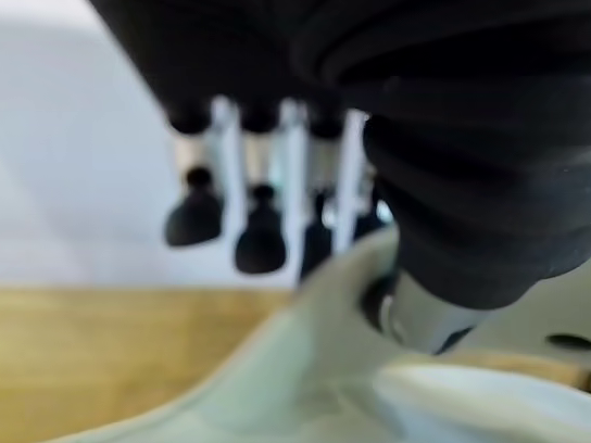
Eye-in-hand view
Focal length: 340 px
Q: Pixel <343, 90> is how far from the camera? (in meters) Tell me briefly.
A: It's roughly 0.07 m from the lens.
Q: How far off is pixel <255, 342> from whoever took this picture? (in meters) Tell me briefly.
A: 0.13 m.
Q: Give an estimate of the distance between pixel <343, 90> and pixel <340, 202>. (in meters) Tell me briefly.
A: Estimated: 0.09 m.
Q: Straight-line distance, pixel <495, 308> to pixel <336, 402>? (in meters) Tell me briefly.
A: Around 0.10 m, point to point.
Q: I want to know how far pixel <551, 235> is from the camera. (in meters) Tell me briefly.
A: It's roughly 0.06 m from the lens.
